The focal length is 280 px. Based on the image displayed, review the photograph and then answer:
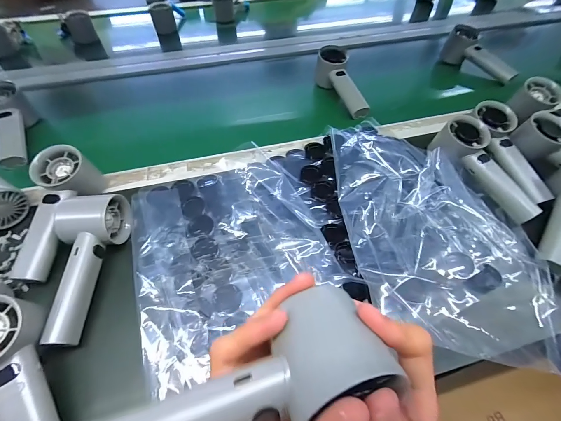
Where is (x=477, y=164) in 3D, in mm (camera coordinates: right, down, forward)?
(261, -61, 368)

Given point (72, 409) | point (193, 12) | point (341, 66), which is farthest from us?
point (193, 12)

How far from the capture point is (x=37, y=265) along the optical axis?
0.974 feet

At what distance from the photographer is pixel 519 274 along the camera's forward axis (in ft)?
0.990

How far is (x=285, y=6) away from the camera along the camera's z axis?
102.7 cm

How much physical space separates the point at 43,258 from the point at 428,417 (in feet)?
1.231

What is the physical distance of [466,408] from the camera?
0.821m

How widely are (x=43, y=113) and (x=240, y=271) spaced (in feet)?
3.418

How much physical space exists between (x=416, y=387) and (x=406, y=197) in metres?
0.231

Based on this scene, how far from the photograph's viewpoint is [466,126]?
1.240 feet

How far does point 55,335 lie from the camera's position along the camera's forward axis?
0.824 ft

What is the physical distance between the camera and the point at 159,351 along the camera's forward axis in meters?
0.254

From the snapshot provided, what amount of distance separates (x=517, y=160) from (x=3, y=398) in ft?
1.971

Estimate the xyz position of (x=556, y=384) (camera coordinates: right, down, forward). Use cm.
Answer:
(60.2, 37.9, 60.7)

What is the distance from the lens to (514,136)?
41.3cm

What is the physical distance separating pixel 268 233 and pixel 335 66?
367 mm

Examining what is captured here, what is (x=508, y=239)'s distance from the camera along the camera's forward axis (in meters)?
0.325

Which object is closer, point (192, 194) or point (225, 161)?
point (192, 194)

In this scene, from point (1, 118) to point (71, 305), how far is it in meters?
0.371

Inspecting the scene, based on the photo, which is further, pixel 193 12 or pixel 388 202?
pixel 193 12

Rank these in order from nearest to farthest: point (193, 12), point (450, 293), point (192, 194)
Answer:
point (450, 293) → point (192, 194) → point (193, 12)

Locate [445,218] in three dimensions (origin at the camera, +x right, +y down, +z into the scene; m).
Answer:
(0.200, 0.010, 0.338)

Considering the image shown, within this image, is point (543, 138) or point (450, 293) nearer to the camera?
point (450, 293)
